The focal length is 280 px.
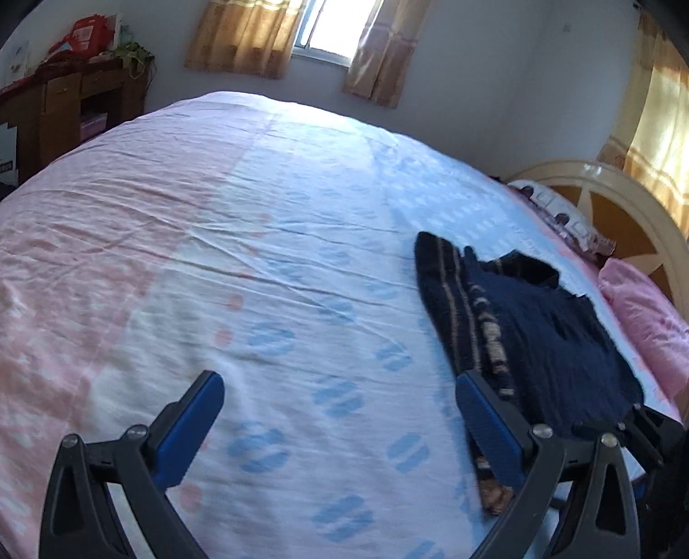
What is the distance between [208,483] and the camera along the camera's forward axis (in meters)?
0.088

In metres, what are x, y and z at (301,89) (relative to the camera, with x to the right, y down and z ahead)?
(-0.288, -1.343, 1.609)

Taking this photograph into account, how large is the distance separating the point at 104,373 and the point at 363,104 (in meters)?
2.122

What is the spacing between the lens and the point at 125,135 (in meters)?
0.324

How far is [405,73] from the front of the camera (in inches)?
61.29

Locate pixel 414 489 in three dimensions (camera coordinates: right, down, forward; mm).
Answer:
(40, 115, 118)

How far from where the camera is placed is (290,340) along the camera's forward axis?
171 mm

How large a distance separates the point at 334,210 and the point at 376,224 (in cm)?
5.4

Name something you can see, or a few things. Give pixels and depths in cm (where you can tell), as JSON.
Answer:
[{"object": "wooden cabinet", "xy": [68, 105]}, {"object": "dark navy knitted garment", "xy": [533, 328], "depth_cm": 25.2}, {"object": "bed", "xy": [208, 237], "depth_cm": 21.6}, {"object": "cream headboard", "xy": [619, 201]}, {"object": "pink pillow", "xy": [646, 319]}]

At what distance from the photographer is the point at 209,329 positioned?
0.154 meters

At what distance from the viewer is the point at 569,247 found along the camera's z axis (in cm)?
88.8

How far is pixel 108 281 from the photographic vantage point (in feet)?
0.465

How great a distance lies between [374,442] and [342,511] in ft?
0.148

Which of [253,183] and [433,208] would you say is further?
[433,208]

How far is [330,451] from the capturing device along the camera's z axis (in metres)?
0.124

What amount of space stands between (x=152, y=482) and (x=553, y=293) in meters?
0.491

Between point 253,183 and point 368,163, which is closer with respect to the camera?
point 253,183
